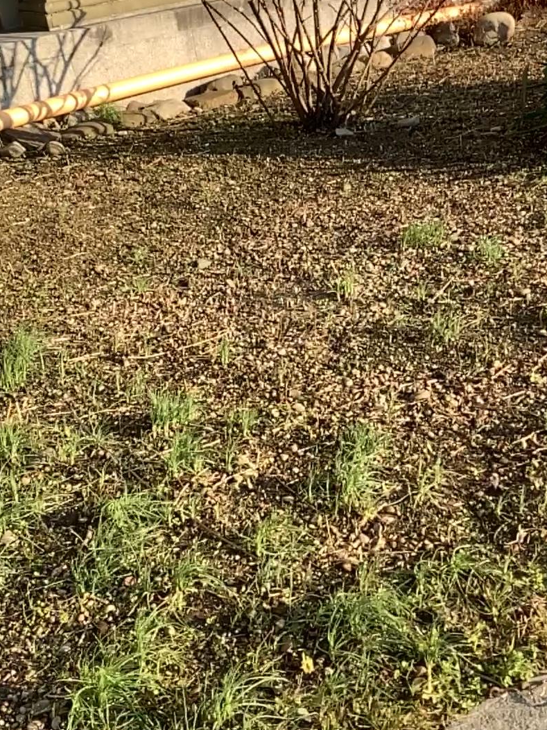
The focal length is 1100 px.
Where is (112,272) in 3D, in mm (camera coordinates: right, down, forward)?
(-590, -343, 4070)

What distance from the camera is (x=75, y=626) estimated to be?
229cm

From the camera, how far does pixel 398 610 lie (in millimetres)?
2191

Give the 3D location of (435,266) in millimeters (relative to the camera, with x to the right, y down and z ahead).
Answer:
(574, -349, 3878)

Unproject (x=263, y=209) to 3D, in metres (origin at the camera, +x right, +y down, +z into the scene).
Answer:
(-0.04, -0.65, 4.62)

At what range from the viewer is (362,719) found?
1.96 metres

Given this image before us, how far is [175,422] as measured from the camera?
9.62 ft

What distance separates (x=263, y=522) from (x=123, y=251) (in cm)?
201

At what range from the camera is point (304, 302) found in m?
3.70

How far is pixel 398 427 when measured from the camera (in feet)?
9.39

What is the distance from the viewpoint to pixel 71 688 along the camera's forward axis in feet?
6.95

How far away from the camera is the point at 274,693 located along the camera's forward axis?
204 cm

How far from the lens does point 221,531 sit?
2490mm
